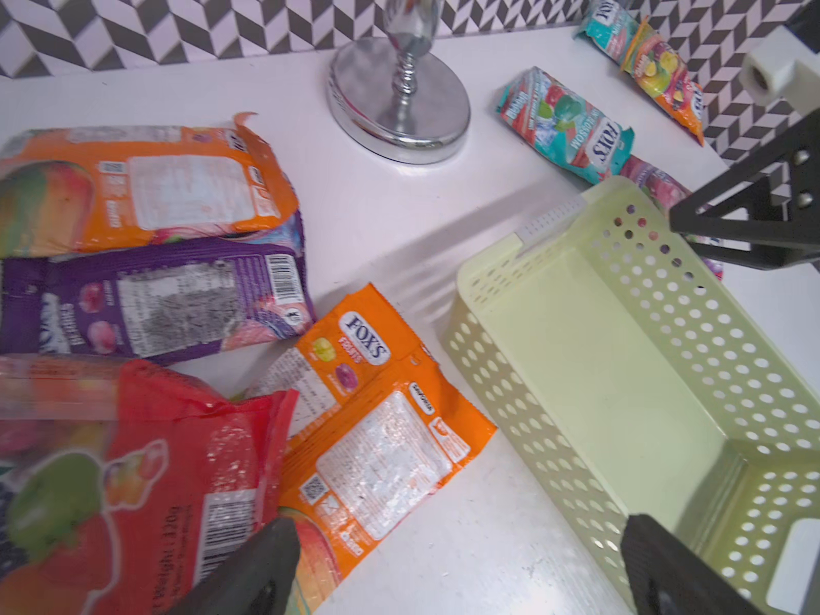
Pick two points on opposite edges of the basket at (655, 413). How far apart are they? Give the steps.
Actual span: about 20.6 cm
Edges: (555, 502), (771, 344)
Apparent span = sqrt((771 - 555)^2 + (502 - 344)^2) = 268 px
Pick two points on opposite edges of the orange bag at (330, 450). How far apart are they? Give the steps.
Actual span: about 11.8 cm
Edges: (263, 379), (398, 522)
Apparent span = sqrt((398 - 263)^2 + (522 - 379)^2) = 197 px
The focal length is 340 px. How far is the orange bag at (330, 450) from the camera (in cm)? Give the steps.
Depth = focal length * actual span / apparent span = 340 * 11.8 / 197 = 20.4 cm
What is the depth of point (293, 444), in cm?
20.4
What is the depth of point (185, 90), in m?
0.310
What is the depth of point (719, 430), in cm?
31.9
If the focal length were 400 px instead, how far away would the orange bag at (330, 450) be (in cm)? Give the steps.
Depth = focal length * actual span / apparent span = 400 * 11.8 / 197 = 24.0 cm
